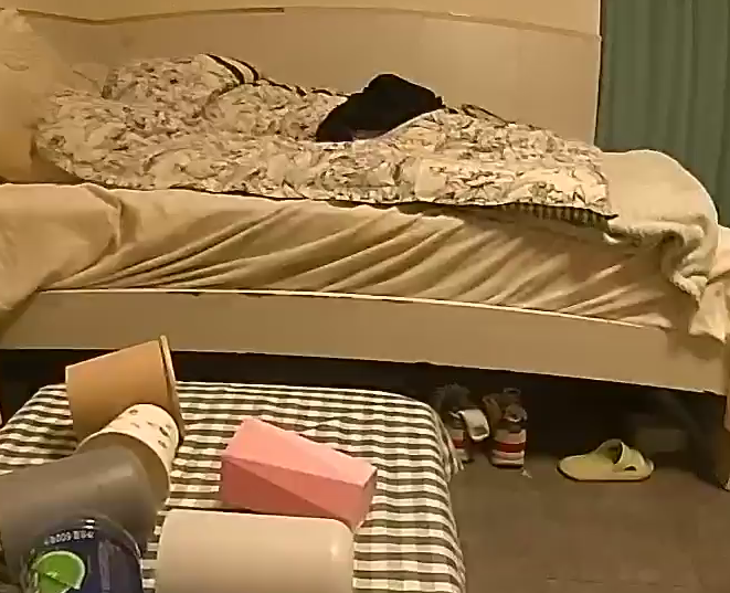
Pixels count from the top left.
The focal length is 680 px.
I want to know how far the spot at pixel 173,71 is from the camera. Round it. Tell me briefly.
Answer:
Estimated at 2.0 m.
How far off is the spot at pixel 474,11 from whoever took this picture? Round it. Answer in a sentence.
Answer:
Its depth is about 2.6 m.
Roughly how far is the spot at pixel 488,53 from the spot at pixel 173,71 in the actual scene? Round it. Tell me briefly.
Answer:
About 1.3 m, straight-line.
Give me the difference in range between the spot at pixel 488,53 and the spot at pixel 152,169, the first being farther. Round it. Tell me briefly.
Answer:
Approximately 1.1 m.
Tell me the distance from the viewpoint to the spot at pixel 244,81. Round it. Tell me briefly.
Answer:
Somewhere near 2.1 m.
